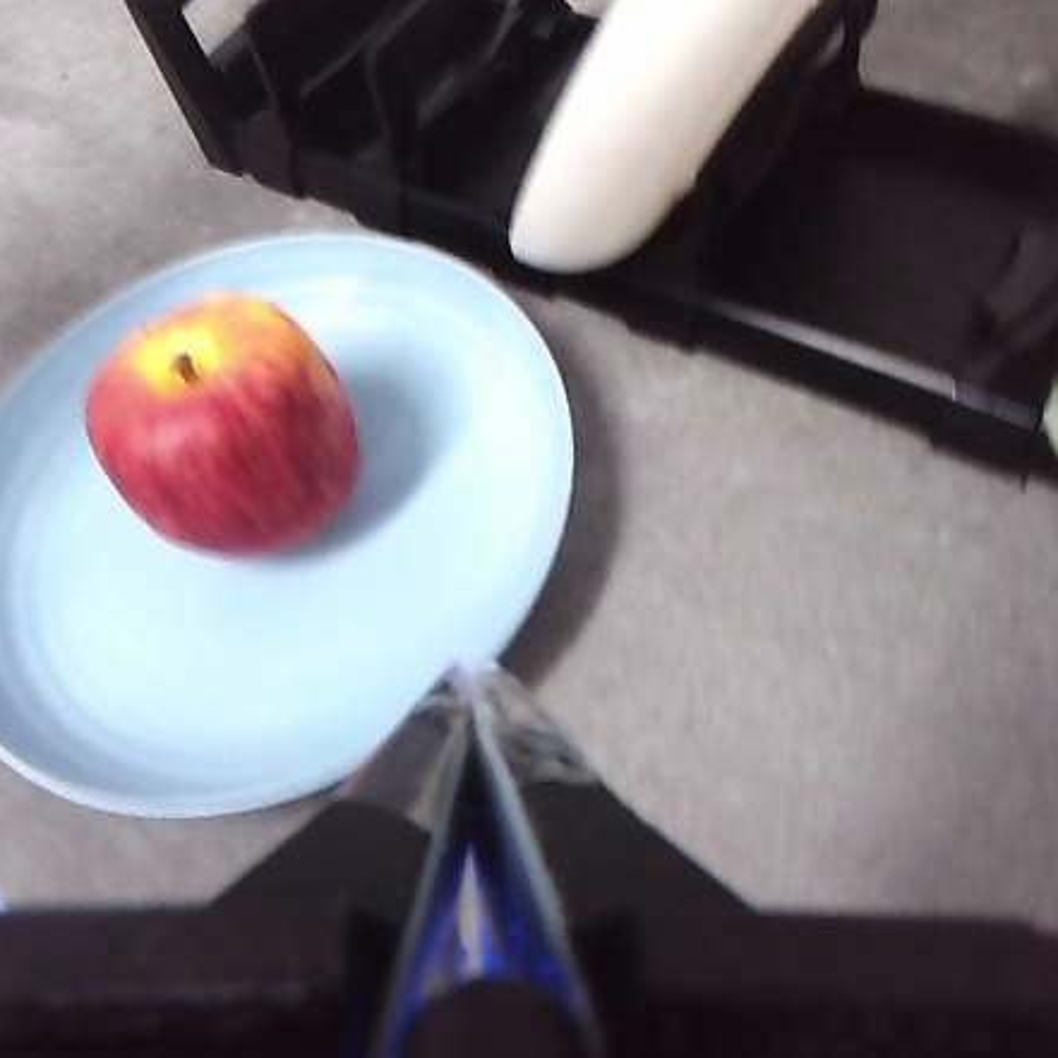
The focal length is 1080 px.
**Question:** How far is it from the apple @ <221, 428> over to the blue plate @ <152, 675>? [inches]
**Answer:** 3.3

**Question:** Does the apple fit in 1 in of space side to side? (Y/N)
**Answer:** N.

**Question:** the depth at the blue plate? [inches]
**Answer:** 12.4

